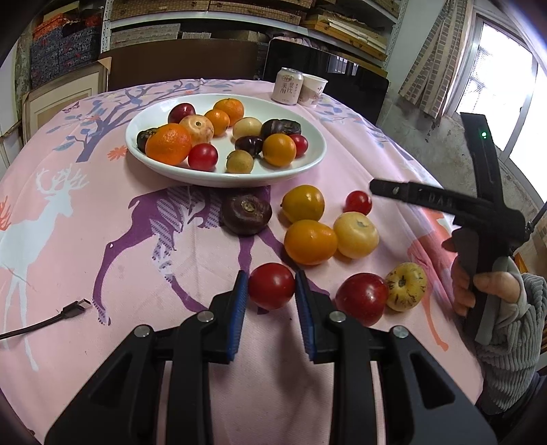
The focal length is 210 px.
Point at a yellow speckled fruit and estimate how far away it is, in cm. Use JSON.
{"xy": [407, 286], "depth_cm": 13.1}
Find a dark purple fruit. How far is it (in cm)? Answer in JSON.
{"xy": [246, 213], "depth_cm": 16.4}
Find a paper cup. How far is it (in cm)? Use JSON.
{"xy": [314, 90], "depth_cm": 44.4}
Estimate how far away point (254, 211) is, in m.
0.17
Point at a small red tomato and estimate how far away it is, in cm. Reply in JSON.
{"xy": [272, 285], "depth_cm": 11.3}
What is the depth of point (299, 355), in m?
0.12
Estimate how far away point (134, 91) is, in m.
0.37
